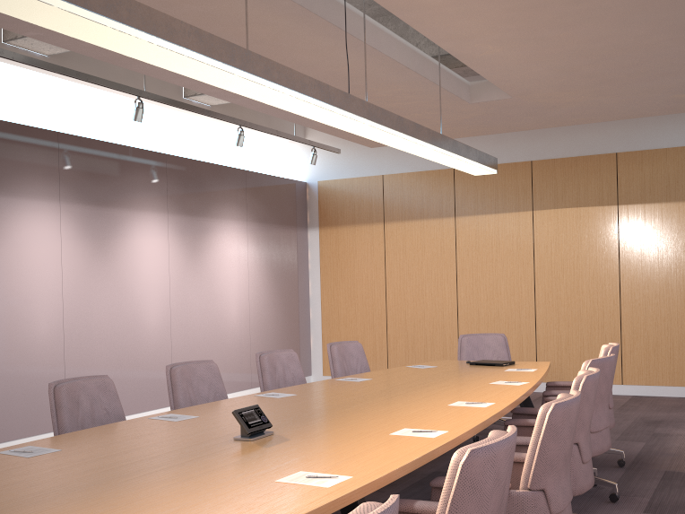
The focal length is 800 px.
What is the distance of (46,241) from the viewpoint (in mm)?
7778

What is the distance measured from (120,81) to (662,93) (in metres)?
5.53

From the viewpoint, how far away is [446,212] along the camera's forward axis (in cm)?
1096

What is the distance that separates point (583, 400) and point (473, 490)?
1918mm

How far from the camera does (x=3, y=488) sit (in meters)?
2.89

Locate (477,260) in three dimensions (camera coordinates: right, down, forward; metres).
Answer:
(1.83, 0.05, 10.73)

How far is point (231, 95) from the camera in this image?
22.5 feet

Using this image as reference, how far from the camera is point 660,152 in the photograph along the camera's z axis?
9.63m

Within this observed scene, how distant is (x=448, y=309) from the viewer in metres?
10.9

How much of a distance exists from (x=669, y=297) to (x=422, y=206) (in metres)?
3.49

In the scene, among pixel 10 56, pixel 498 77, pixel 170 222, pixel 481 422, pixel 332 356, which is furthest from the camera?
pixel 170 222

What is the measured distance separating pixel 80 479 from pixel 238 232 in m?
7.61

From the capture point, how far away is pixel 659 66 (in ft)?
20.2

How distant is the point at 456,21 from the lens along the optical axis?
5.05 m

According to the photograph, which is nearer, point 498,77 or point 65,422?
point 65,422

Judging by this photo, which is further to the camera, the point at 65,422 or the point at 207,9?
the point at 207,9

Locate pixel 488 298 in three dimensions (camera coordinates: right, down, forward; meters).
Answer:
(1.97, 0.56, 10.64)

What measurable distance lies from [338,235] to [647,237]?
4.36m

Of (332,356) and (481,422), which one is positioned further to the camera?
(332,356)

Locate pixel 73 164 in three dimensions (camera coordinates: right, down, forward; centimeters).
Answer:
(-268, -92, 813)

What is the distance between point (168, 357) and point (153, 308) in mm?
613

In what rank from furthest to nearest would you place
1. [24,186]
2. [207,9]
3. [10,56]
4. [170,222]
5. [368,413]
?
[170,222]
[24,186]
[10,56]
[207,9]
[368,413]

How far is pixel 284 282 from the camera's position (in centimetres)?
1141
